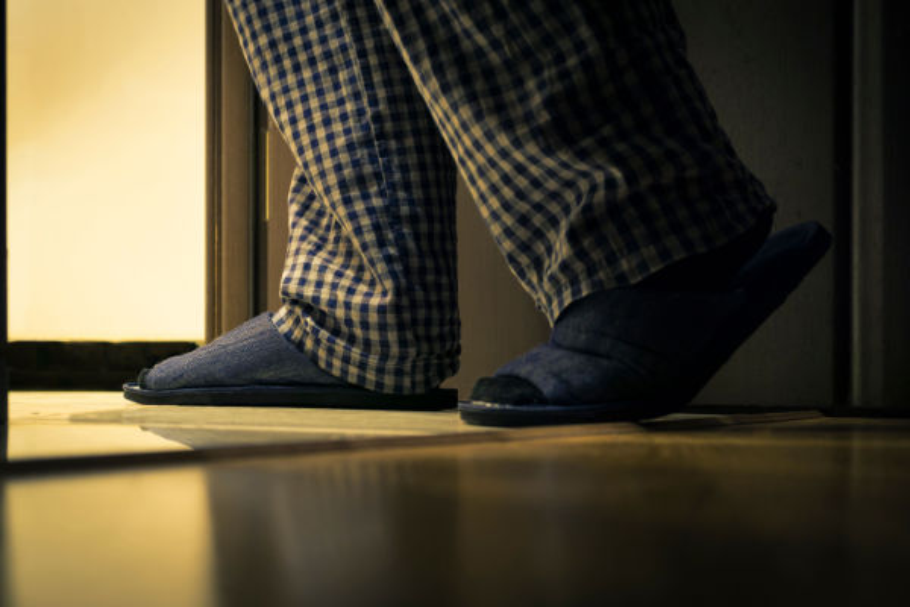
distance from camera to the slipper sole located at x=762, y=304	37.0 in
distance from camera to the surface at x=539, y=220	37.5 in
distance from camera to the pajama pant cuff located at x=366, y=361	45.3 in
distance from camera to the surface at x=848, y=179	49.7 in
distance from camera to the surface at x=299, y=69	46.0 in
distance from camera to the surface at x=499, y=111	37.4 in
